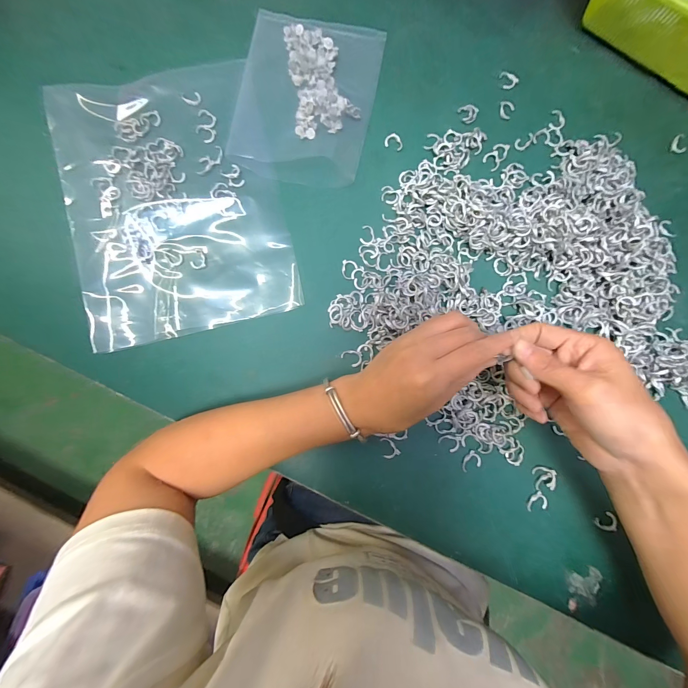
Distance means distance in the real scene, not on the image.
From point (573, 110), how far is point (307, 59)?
30.8 centimetres

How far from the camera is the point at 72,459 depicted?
1015mm

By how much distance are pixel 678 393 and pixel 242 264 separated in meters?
0.484

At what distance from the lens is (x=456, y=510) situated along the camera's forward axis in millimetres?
302

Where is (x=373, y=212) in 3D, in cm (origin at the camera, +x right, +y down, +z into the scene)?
(3.3, -14.6, 33.5)

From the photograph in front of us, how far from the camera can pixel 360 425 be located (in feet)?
0.786

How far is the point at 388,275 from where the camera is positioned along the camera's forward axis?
32.5cm

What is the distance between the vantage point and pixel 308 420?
9.83 inches

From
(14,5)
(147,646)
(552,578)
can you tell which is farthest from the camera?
(14,5)

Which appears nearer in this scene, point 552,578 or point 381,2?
point 552,578

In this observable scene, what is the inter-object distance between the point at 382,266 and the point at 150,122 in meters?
0.303

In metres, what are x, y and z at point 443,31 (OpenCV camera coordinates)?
(0.116, -0.365, 0.354)

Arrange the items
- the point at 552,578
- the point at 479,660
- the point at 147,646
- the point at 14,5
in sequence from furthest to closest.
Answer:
1. the point at 14,5
2. the point at 552,578
3. the point at 479,660
4. the point at 147,646

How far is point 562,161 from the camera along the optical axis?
341 millimetres

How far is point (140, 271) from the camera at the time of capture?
1.054 feet

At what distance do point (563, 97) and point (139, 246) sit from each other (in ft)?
1.650

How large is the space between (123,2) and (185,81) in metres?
0.113

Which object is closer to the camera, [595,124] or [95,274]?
[95,274]

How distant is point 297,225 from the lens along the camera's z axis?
333 millimetres

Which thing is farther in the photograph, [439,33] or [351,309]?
[439,33]

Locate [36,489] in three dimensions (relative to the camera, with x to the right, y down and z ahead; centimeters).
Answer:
(-82.8, 39.2, 81.7)

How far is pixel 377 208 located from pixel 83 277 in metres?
0.314

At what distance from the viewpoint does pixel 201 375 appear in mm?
318
